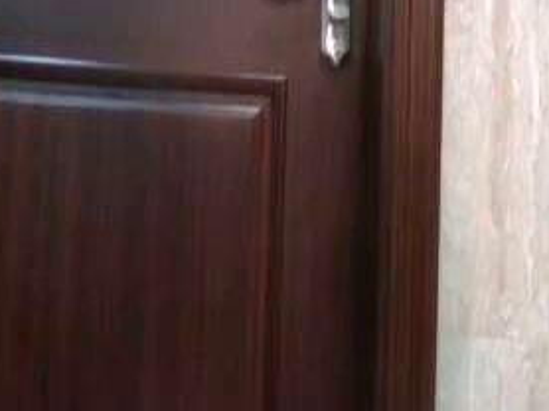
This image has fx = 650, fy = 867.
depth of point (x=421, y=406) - 79.3cm
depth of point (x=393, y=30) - 84.4cm
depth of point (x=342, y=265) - 91.7cm
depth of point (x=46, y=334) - 87.4cm
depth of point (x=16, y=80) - 88.8cm
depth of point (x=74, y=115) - 89.4cm
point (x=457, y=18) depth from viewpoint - 85.5cm
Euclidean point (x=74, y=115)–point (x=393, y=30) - 44.4cm
